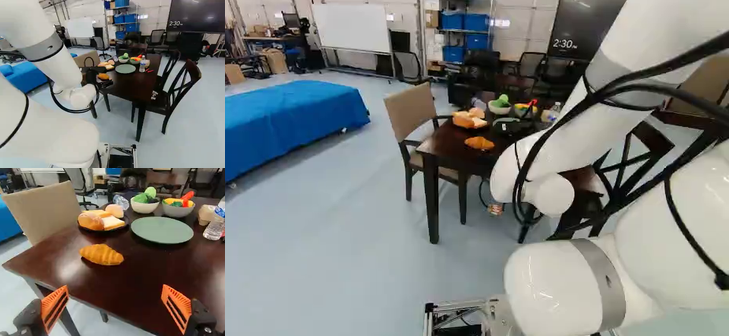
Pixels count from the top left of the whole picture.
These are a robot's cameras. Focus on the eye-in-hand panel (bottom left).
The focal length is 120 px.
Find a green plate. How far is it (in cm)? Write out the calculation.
Pixel: (163, 230)
Edge pixels: (131, 226), (192, 234)
Size in pixels = √((192 - 131)² + (234 - 226)²) = 62 px
Actual size ≈ 24.9 cm
Depth = focal length × actual size / size in pixels = 120 × 24.9 / 62 = 48.2 cm
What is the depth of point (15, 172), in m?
4.287
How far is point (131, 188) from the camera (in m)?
2.471
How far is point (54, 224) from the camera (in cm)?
77.6
